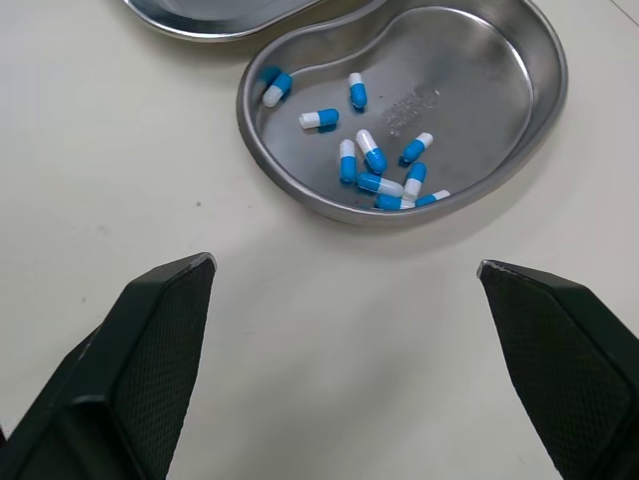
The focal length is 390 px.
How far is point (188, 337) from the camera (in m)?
0.082
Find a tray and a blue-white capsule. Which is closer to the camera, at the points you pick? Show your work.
Tray: pixel (471, 72), depth ≈ 21.5 cm
Blue-white capsule: pixel (422, 142), depth ≈ 19.4 cm
Depths: 19.4 < 21.5
Answer: blue-white capsule
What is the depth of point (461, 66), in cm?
21.6
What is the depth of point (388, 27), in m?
0.213
